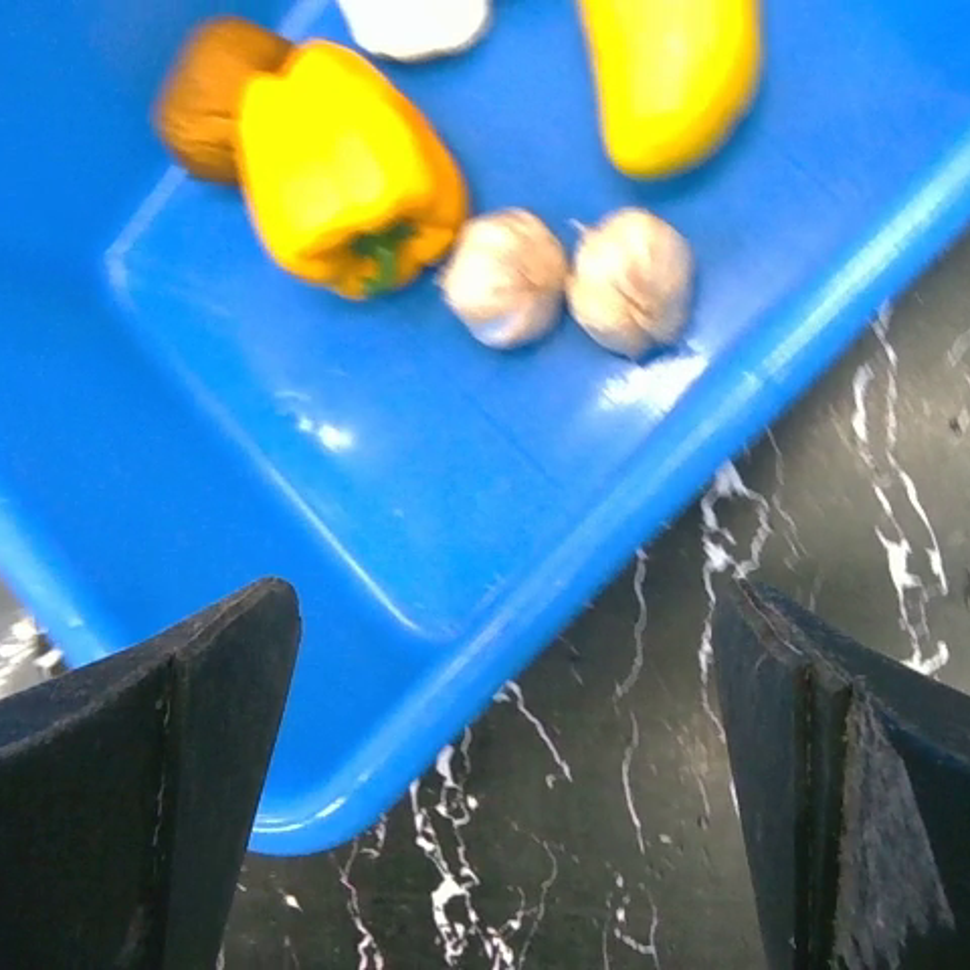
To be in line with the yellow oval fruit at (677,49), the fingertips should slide 0.054m right.
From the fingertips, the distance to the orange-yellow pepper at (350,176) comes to 0.207m.
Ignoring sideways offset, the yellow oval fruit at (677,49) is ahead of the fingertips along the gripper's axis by 0.210m.
